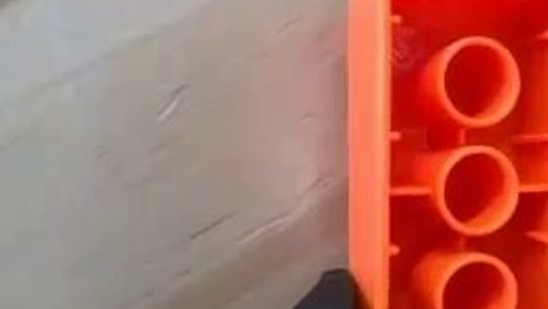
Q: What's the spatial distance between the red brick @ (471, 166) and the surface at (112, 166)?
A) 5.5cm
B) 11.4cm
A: A
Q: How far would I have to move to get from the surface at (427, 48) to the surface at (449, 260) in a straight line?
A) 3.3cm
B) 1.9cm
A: A
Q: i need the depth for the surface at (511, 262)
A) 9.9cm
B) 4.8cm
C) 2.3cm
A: A
